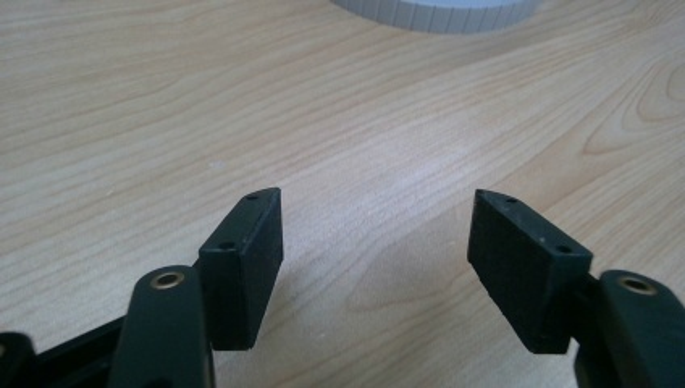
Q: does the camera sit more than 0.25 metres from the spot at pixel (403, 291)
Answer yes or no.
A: No
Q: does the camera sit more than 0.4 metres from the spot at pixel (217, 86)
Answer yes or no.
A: No
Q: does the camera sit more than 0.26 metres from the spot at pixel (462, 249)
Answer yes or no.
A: No
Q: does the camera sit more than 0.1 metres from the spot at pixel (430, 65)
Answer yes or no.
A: Yes
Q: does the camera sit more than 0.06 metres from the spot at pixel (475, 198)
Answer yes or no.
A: Yes
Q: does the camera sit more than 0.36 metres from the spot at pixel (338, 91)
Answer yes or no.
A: No
